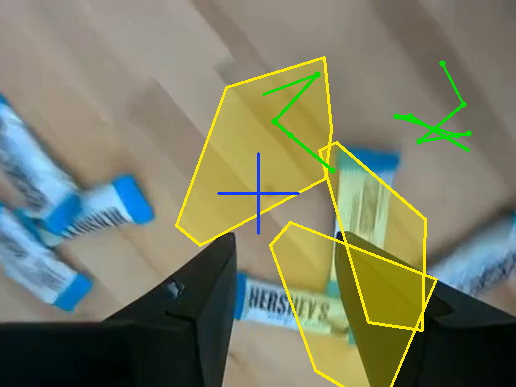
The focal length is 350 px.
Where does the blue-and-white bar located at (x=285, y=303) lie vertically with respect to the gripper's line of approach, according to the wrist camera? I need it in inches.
down 3.4
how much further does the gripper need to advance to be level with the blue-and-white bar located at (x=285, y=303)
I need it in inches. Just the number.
3.4
